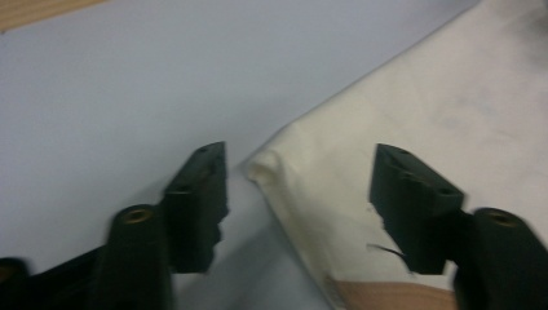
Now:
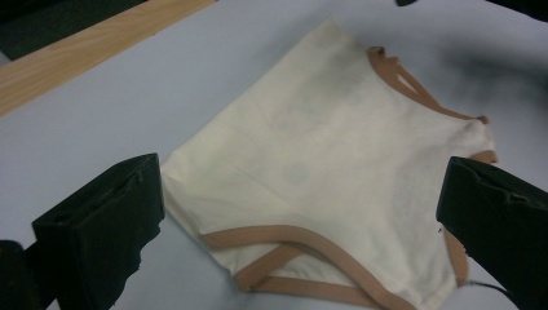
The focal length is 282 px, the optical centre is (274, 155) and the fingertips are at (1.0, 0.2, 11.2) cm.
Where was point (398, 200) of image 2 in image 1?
out of view
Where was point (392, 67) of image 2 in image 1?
out of view
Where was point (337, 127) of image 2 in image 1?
[531, 146]
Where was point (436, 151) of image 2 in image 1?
out of view
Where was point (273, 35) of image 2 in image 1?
out of view
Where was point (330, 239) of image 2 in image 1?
out of view
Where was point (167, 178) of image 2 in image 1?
[287, 167]
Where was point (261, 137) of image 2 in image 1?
[420, 133]
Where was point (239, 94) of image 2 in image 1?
[390, 62]
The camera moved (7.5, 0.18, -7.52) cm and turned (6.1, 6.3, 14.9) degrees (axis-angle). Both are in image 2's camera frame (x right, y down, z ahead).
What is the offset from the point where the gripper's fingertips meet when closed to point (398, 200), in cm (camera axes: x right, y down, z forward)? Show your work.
Same point in image 1: out of view, so can't triangulate
Estimated depth ≈ 22.4 cm
Right of the camera ≈ 10.0 cm
Down from the camera ≈ 3.6 cm
From the fingertips = (right, down, depth) - fingertips = (10.0, 3.6, 22.4) - (1.0, 0.2, 11.2) = (9.0, 3.4, 11.2) cm
Between the fingers? no
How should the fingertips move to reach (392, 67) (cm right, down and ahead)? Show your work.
Same point in image 1: out of view, so can't triangulate
Estimated depth ≈ 32.0 cm
Right of the camera = (x - centre x) · depth / focal length = (392 - 274) · 32.0 / 282 = 13.4 cm
Down from the camera = (y - centre y) · depth / focal length = (67 - 155) · 32.0 / 282 = -10.0 cm
From the fingertips = (right, down, depth) - fingertips = (13.4, -10.0, 32.0) - (1.0, 0.2, 11.2) = (12.4, -10.2, 20.8) cm
Between the fingers? no
